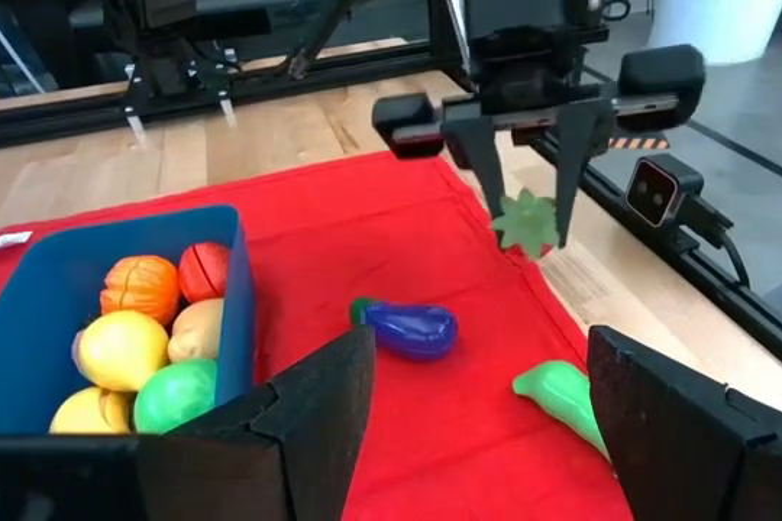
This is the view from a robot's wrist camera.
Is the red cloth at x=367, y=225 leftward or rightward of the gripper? left
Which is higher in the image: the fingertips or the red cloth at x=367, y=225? The red cloth at x=367, y=225.
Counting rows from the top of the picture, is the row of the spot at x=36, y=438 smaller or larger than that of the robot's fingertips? Larger.
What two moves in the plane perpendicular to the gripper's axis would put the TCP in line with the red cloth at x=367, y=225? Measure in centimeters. left: 7.4 and down: 4.9
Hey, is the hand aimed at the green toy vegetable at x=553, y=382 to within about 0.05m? No.
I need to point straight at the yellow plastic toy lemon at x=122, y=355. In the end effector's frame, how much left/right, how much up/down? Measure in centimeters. left: 18.3 and down: 7.6
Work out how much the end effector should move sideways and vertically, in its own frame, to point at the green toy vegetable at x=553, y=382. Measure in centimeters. right: 5.0 and down: 8.8
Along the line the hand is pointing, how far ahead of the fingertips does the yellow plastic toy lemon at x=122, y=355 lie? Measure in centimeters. 12.3
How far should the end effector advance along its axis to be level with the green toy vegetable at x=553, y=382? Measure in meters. 0.117
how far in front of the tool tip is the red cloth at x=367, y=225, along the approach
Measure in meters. 0.293
